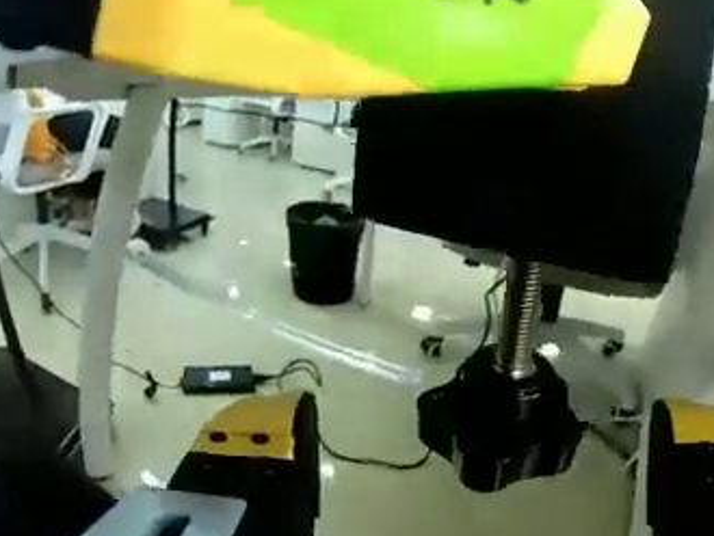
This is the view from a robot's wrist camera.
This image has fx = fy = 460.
Q1. Looking at this photo, what's the depth of the point at (598, 454)?
A1. 858 mm

Q2. Looking at this photo, what's the depth of the point at (585, 526)?
A2. 694 mm

Q3. Looking at this photo, what's the depth of the point at (548, 532)?
A3. 698 mm

Q4. Looking at this photo, what's the depth of the point at (172, 374)?
A4. 1101 mm

Q5. Looking at this photo, what's the depth of the point at (379, 359)?
A5. 1255 mm

Q6. Looking at this photo, what's the depth of the point at (271, 286)?
A6. 1615 mm

Q7. What is the distance between the camera and the point at (217, 370)?
A7. 1112 mm

Q8. How distant is the point at (379, 359) from the point at (548, 532)?
A8. 663 mm

